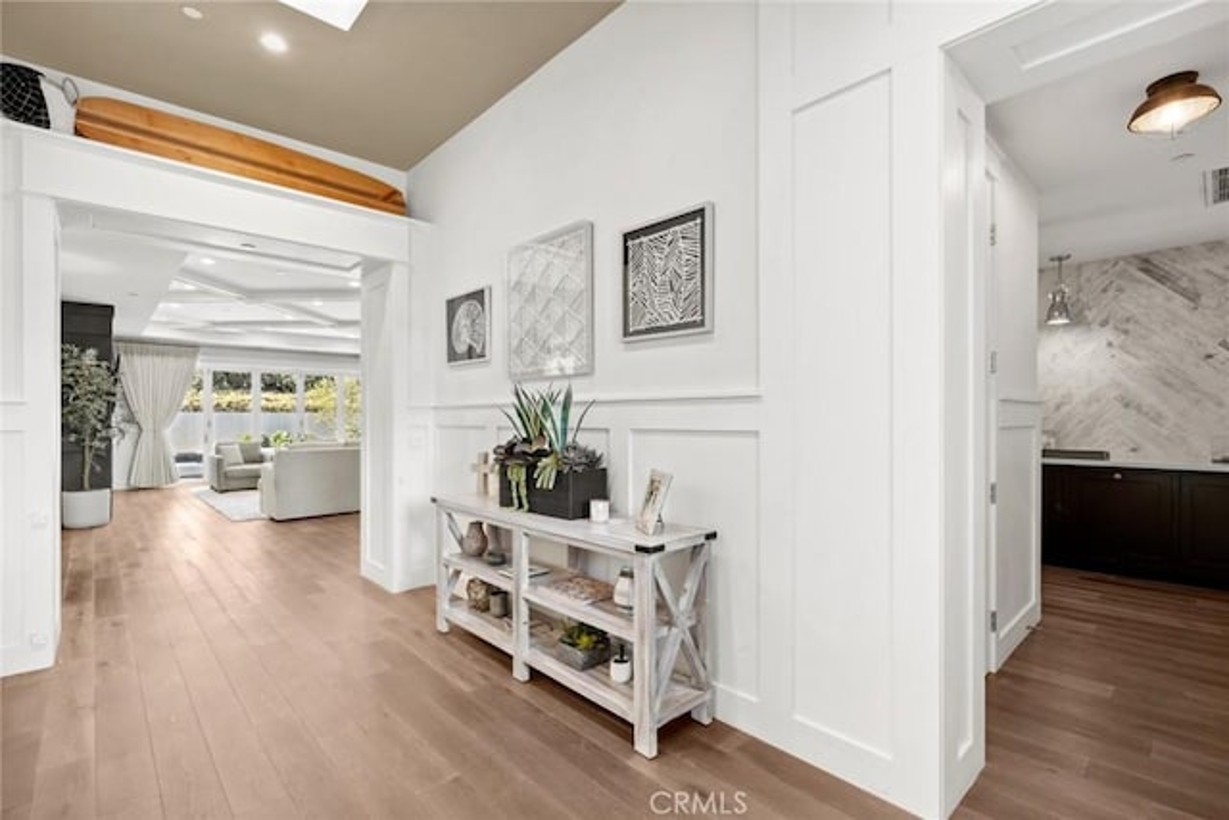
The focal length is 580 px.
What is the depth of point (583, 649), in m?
2.338
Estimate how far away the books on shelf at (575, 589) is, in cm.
243.1
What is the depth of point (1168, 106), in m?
2.307
